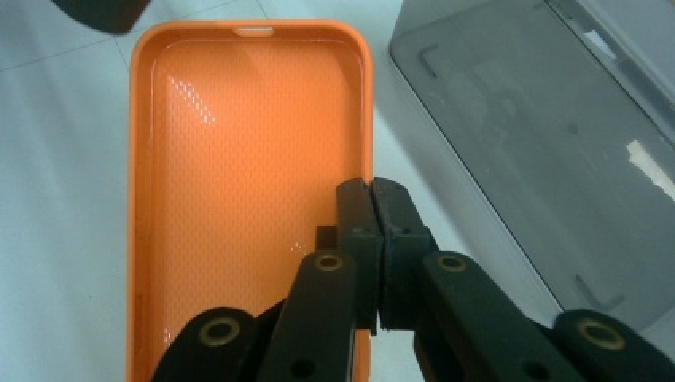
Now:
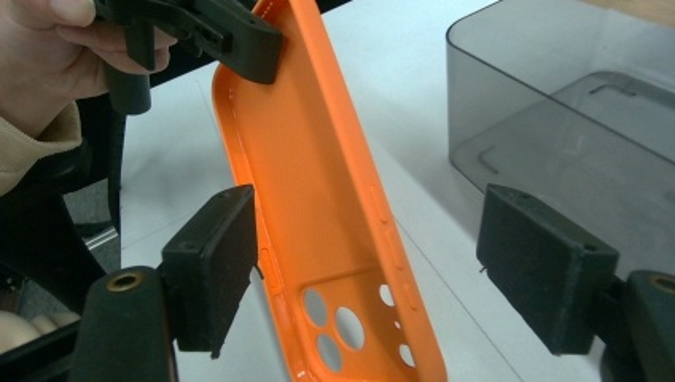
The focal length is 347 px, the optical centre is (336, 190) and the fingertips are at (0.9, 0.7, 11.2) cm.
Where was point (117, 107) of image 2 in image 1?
out of view
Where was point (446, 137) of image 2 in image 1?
[393, 25]
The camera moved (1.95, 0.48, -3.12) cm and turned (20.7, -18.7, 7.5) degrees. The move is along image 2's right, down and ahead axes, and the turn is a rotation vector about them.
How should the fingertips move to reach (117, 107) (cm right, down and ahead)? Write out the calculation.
Match in image 1: out of view, so can't triangulate
Depth by eye ≈ 22.0 cm
Right of the camera ≈ -14.1 cm
Down from the camera ≈ -5.3 cm
Offset = (right, down, depth) − fingertips = (-14.1, -5.3, 22.0) − (0.9, 0.7, 11.2) = (-15.0, -6.0, 10.8) cm
Would closing now pinch that exact spot? no
